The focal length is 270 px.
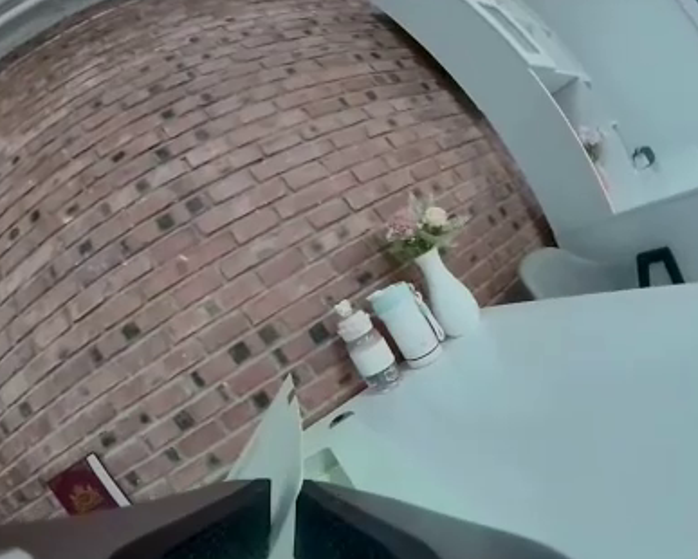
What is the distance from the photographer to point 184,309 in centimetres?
51.6

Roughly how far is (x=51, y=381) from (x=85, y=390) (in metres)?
0.098

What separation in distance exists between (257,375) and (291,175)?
1.624 feet

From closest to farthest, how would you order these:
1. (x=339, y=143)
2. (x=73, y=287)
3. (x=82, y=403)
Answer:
(x=82, y=403), (x=73, y=287), (x=339, y=143)

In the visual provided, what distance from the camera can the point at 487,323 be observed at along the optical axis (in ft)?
1.954

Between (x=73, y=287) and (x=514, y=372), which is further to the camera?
(x=73, y=287)

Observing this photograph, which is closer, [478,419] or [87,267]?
[478,419]

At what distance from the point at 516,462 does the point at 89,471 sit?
74.8 centimetres

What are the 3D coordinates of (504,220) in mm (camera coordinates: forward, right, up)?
(940, 535, 215)

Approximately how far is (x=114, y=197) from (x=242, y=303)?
415 millimetres

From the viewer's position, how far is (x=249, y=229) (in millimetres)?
610

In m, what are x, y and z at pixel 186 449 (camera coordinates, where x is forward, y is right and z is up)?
(0.443, -0.346, -0.364)

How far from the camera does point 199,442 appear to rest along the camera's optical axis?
0.458 m

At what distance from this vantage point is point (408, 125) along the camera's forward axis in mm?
872

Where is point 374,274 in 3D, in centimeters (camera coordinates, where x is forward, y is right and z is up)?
(70.0, 6.3, 1.2)

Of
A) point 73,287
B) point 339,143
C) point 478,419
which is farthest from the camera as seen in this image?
point 339,143

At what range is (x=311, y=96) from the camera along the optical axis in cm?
76.6

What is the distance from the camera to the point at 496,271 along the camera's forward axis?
0.873 metres

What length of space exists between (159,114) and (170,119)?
40mm

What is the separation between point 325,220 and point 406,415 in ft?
1.565

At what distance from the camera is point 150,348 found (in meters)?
0.468

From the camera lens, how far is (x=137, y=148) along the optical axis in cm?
55.3

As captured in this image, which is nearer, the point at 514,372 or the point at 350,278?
the point at 514,372
